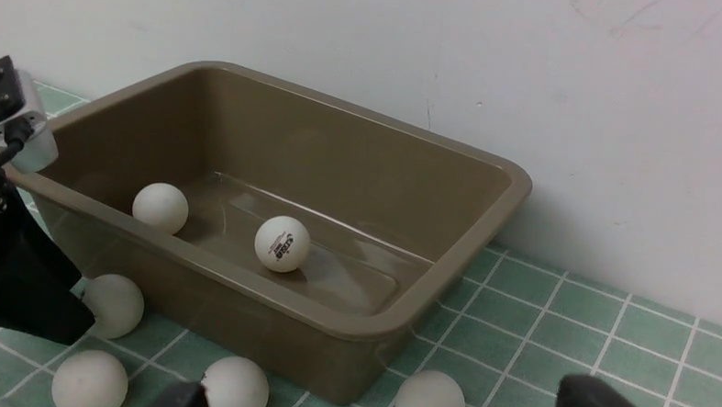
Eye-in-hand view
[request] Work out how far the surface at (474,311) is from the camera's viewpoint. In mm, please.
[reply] 612
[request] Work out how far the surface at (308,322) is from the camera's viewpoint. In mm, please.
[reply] 444
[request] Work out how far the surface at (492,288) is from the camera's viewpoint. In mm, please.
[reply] 639
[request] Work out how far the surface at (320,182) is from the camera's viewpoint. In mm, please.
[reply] 689
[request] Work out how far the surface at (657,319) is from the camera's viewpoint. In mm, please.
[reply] 625
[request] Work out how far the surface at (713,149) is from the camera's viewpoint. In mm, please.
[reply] 573
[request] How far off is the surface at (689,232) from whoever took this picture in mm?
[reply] 608
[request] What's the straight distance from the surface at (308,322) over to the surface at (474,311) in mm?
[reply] 202
